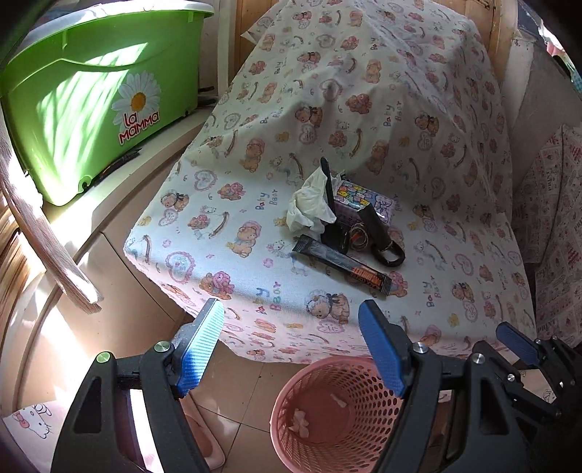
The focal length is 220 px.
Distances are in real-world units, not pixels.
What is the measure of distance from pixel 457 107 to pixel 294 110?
26.3cm

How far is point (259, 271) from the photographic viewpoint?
20.0 cm

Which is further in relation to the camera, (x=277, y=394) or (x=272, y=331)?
(x=277, y=394)

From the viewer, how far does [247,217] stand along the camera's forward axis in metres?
0.245

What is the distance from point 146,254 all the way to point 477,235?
461 millimetres

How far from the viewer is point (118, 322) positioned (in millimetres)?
290

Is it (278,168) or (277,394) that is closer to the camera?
(278,168)

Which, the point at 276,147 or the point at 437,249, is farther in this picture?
the point at 276,147

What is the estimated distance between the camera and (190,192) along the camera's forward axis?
0.260 metres

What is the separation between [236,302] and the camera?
19.3 centimetres

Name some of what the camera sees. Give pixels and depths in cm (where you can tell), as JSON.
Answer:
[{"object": "black plastic spoon", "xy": [327, 181], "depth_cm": 23.4}, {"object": "black sachet wrapper", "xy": [342, 263], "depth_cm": 20.4}, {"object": "bear-print cloth", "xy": [363, 108], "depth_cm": 24.2}, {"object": "crumpled white tissue", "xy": [309, 203], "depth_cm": 23.2}, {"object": "pink mesh basket", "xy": [284, 400]}, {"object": "black ringed handle", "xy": [385, 243], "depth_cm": 21.5}]

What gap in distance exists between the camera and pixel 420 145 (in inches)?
9.83

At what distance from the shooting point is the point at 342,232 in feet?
0.729

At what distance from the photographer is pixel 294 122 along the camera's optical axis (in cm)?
26.1

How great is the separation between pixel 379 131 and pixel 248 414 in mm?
632

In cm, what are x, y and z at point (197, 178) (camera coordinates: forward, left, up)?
(27.0, 12.2, 8.5)

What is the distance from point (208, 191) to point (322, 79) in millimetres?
216

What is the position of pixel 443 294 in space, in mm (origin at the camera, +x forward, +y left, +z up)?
(196, -167, -56)
